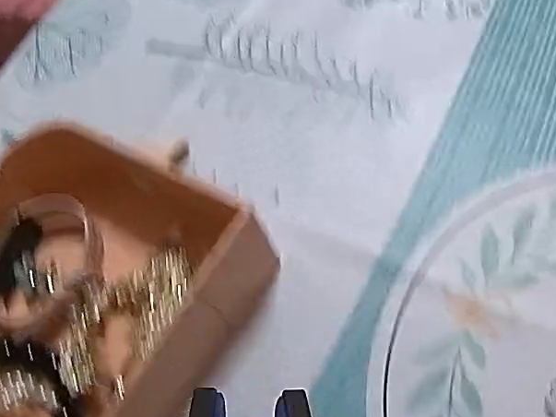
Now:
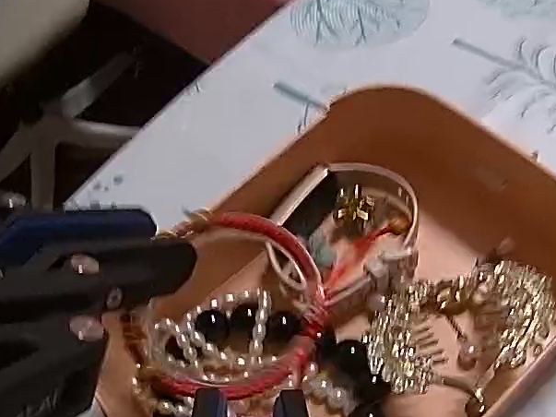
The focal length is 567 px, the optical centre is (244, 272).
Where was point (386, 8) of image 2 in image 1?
[93, 31]
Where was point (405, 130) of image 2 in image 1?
[72, 159]
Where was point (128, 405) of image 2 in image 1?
out of view
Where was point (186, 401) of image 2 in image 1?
out of view
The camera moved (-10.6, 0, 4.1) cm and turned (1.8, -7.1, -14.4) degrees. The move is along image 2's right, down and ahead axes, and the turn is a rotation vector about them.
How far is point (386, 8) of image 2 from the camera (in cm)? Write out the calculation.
Match in image 1: (93, 31)
Lens distortion: too large to triangulate
Depth by eye ≈ 31.9 cm
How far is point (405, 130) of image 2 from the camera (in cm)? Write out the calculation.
Match in image 1: (72, 159)
Lens distortion: too large to triangulate
Depth by eye ≈ 23.3 cm
